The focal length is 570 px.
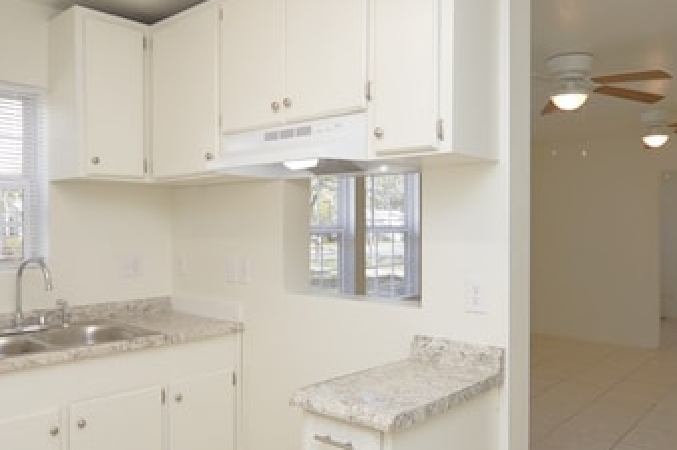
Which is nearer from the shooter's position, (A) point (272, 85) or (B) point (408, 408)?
(B) point (408, 408)

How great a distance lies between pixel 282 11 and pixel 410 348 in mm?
1463

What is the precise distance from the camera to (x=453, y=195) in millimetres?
2179

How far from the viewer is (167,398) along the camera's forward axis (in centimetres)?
271

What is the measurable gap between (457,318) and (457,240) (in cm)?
30

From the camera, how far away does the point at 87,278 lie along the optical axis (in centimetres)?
310

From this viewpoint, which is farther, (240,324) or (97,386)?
(240,324)

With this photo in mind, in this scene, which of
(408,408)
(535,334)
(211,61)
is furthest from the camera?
(535,334)

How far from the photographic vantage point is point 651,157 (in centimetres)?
659

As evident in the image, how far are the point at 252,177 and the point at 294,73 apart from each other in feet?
2.47

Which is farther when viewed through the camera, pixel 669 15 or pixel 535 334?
pixel 535 334

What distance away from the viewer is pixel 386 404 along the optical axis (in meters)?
1.67

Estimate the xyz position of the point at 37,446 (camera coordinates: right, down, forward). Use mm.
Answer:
(-1202, 889, 2296)

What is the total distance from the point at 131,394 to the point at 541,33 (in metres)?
2.92

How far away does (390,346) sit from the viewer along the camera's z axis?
7.81 feet

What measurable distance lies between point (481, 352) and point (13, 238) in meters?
2.38

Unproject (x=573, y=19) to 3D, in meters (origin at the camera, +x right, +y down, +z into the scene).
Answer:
(1.28, -1.12, 3.07)

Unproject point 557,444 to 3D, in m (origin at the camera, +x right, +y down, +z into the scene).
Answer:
(1.48, 1.48, 3.78)

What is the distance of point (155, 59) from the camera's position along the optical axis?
2.98 meters

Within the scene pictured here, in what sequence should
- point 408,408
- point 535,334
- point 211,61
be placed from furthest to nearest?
point 535,334 > point 211,61 > point 408,408

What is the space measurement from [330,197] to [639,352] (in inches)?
173

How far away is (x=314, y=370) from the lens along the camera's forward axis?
2.69 metres

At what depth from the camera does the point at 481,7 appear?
1.93 m
